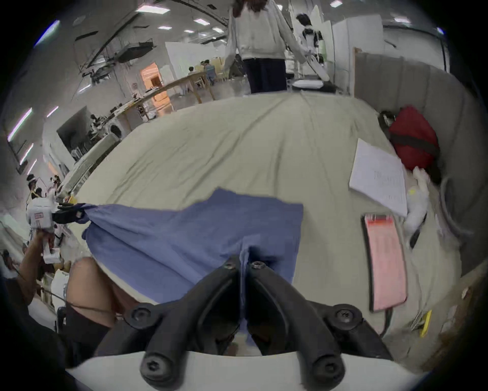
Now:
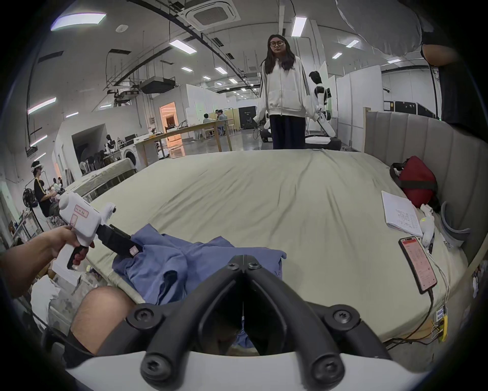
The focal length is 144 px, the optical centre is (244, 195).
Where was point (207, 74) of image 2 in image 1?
[188, 27]
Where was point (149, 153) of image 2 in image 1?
[132, 121]
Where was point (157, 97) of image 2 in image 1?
[136, 62]
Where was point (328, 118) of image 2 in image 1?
[320, 61]
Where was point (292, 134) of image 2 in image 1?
[269, 76]
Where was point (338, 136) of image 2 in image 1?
[334, 81]
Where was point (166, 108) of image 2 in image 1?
[147, 70]
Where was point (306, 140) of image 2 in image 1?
[295, 83]
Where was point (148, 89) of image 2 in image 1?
[125, 57]
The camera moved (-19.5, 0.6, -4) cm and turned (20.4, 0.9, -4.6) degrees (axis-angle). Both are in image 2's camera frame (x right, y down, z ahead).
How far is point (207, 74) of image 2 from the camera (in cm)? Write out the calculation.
Same point in image 1: (188, 27)
Lens distortion: too large to triangulate
Depth by eye ≈ 569.7 cm
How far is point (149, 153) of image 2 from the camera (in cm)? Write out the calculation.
Same point in image 1: (132, 121)
Lens distortion: too large to triangulate
Depth by eye ≈ 244.6 cm
